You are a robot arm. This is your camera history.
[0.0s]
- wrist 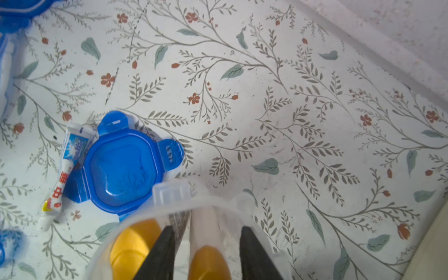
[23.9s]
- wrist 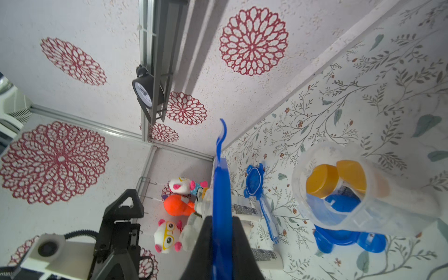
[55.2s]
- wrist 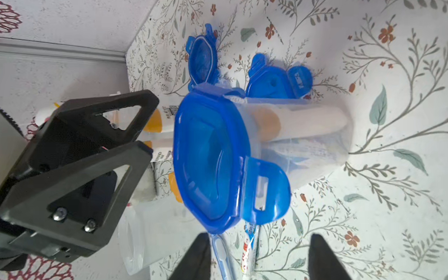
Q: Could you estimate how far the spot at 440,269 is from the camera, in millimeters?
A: 178
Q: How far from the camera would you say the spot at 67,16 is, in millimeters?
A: 660
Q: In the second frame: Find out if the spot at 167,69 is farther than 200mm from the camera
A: Yes
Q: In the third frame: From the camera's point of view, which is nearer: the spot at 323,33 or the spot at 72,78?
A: spot at 323,33
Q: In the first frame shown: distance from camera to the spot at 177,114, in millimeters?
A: 226
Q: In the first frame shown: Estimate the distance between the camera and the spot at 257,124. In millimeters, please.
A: 239
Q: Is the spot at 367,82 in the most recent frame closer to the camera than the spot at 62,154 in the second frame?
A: Yes
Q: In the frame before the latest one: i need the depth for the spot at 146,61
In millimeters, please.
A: 431
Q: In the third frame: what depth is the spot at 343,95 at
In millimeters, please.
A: 221
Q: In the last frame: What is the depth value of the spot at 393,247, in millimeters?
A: 204
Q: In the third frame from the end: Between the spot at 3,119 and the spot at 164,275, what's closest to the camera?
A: spot at 164,275
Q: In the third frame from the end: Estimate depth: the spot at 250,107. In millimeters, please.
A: 241
